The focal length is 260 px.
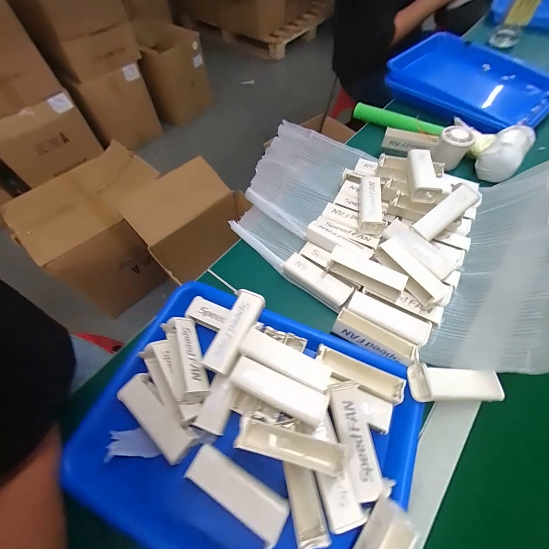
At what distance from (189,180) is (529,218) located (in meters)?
0.923

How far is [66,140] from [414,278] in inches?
67.53

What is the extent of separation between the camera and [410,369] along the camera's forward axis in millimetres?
302

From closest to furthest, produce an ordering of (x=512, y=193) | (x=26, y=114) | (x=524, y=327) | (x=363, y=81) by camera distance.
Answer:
(x=524, y=327) → (x=512, y=193) → (x=363, y=81) → (x=26, y=114)

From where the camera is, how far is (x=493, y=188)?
0.457 metres

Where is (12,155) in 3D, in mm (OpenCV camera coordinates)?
(-1272, -579, 1286)

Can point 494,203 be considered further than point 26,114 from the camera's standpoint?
No

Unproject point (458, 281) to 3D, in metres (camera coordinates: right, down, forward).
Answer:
(0.255, 0.010, 0.367)

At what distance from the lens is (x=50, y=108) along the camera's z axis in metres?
1.251

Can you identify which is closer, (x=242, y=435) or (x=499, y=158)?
(x=242, y=435)

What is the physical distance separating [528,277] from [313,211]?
0.304 m

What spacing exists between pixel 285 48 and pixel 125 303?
2257 millimetres

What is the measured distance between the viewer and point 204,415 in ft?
0.964

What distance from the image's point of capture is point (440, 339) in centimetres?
34.7

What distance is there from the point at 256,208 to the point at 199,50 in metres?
1.713

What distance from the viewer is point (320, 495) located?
0.855 ft

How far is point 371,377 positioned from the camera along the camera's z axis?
12.91 inches

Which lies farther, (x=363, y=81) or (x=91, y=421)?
(x=363, y=81)

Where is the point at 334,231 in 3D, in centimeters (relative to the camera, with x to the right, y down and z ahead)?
(9.2, -6.6, 40.8)

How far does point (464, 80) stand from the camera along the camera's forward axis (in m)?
0.657

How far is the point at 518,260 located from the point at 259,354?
364 millimetres

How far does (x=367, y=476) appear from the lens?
0.836 ft

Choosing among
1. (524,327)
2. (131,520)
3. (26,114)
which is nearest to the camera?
(131,520)
